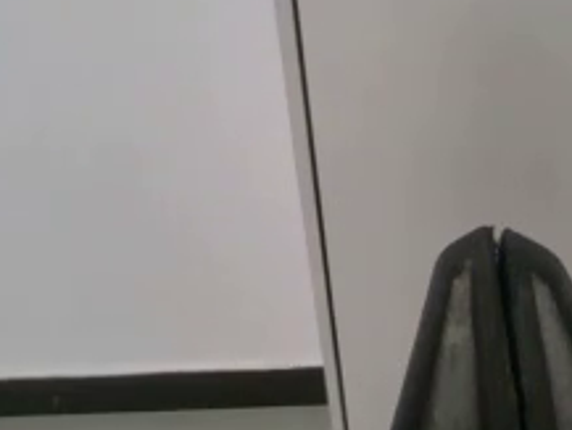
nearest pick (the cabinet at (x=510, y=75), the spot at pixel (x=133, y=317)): cabinet at (x=510, y=75)
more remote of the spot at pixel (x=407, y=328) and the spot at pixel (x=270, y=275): spot at pixel (x=270, y=275)
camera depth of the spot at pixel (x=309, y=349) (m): 1.20
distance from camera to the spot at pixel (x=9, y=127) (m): 0.99
